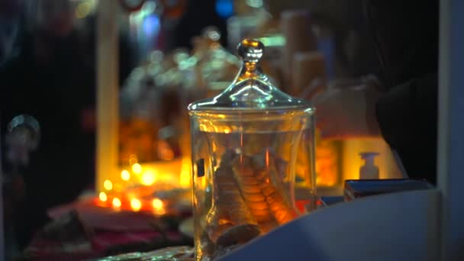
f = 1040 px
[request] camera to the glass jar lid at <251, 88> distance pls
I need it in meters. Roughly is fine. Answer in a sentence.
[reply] The glass jar lid at <251, 88> has a depth from the camera of 1.40 meters.
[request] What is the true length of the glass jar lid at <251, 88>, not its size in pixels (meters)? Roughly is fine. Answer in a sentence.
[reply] At full length, the glass jar lid at <251, 88> measures close to 0.16 meters.
